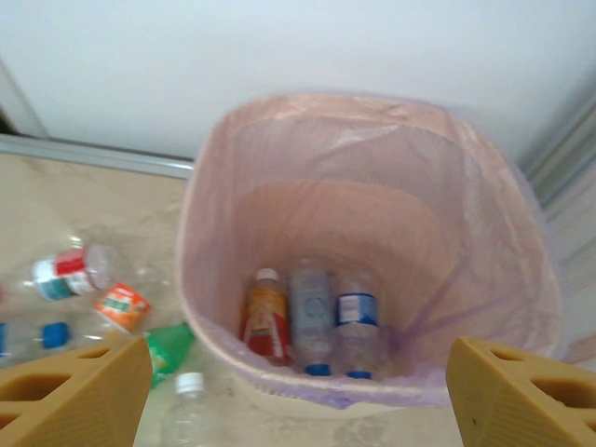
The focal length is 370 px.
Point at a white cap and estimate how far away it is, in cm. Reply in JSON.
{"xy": [191, 381], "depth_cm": 42.1}
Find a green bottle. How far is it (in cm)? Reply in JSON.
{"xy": [169, 342], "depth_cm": 43.5}
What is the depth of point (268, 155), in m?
0.364
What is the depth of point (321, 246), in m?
0.499
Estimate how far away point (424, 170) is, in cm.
36.7
